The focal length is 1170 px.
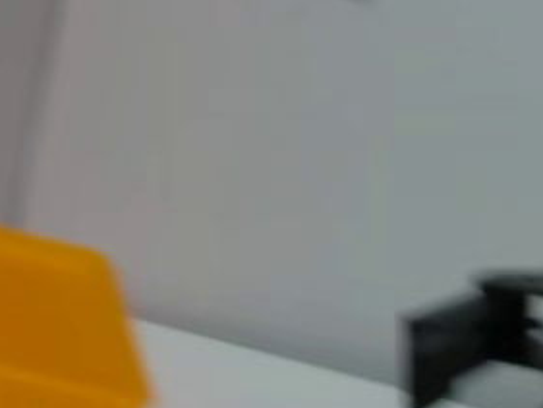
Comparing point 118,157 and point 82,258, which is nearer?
point 82,258

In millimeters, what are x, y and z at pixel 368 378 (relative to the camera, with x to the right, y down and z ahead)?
(69, 125, 836)

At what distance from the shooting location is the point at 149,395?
0.525 metres

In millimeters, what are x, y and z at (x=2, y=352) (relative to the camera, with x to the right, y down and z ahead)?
(-117, 66, 531)

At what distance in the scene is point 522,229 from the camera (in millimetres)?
800

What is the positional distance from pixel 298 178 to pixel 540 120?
17.1 centimetres

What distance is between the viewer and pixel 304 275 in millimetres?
830

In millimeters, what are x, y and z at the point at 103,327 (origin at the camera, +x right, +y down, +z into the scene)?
(-73, 54, 521)

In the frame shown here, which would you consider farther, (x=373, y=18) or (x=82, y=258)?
(x=373, y=18)

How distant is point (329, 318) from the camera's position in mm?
832

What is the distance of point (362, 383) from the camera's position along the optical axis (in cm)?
78.8

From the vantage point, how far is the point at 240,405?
0.709 m

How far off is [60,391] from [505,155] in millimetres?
387

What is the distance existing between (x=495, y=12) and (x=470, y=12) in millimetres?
17

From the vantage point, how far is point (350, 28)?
0.797 m

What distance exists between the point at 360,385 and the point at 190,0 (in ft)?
0.932

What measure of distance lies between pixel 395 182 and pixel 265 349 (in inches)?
6.03

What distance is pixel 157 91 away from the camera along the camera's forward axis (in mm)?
825

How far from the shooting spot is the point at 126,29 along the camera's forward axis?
0.821 meters

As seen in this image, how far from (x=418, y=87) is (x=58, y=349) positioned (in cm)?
36.1
